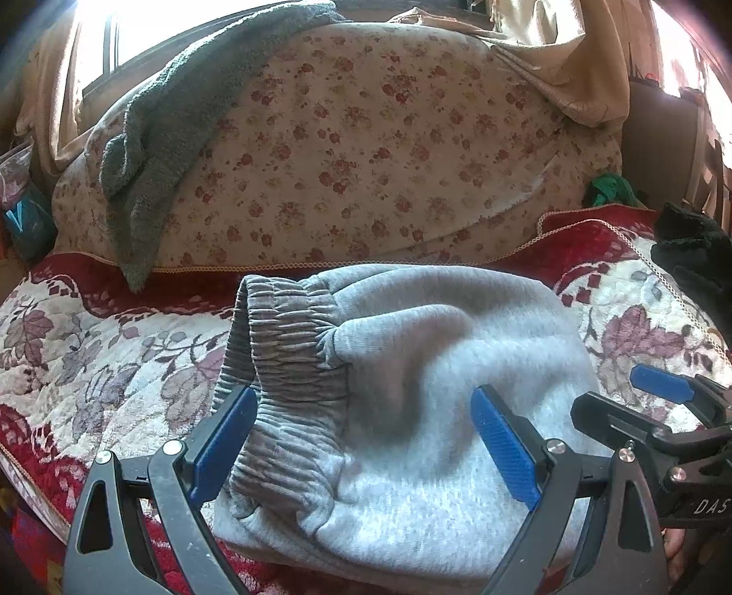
What's nearer the camera in this picture, the spot at (x=556, y=419) or the spot at (x=321, y=241)? the spot at (x=556, y=419)
How much distance lies between the spot at (x=495, y=121) and the spot at (x=215, y=176), point to point? roughly 56.6 cm
The spot at (x=215, y=176) — depth? roughly 44.0 cm
What's nearer the camera in this picture, the spot at (x=307, y=508) or the spot at (x=495, y=121)? the spot at (x=307, y=508)
